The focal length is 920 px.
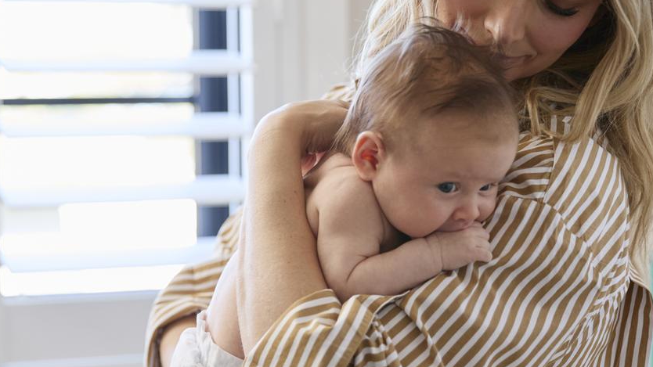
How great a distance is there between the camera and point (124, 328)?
79.1 inches

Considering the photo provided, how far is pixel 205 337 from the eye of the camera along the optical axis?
3.38ft

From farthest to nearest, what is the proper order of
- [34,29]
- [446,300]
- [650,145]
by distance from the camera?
[34,29] > [650,145] > [446,300]

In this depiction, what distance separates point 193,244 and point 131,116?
313mm

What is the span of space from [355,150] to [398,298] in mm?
180

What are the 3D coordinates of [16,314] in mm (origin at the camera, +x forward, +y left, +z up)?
(1949, 635, -269)

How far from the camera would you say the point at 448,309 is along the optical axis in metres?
0.78

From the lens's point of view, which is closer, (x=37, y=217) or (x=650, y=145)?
(x=650, y=145)

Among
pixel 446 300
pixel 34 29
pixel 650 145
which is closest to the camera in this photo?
pixel 446 300

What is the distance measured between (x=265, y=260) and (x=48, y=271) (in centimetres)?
115

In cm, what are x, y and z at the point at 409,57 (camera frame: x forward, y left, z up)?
(87, -8, 12)

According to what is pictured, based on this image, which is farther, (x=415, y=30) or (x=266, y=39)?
(x=266, y=39)

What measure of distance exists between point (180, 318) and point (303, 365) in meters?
0.48

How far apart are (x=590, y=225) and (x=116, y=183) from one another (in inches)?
51.0

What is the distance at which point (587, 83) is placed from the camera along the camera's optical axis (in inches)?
36.9

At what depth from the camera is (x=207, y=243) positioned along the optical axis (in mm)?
2009

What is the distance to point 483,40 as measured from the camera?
96 cm

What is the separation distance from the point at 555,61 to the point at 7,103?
1.32 m

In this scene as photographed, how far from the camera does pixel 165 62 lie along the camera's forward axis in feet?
6.33

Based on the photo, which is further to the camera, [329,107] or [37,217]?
[37,217]

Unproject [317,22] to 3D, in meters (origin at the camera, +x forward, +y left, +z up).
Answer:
(2.01, 0.02, 0.35)

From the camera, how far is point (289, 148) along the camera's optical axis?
0.97 meters

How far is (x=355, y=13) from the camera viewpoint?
2054 millimetres
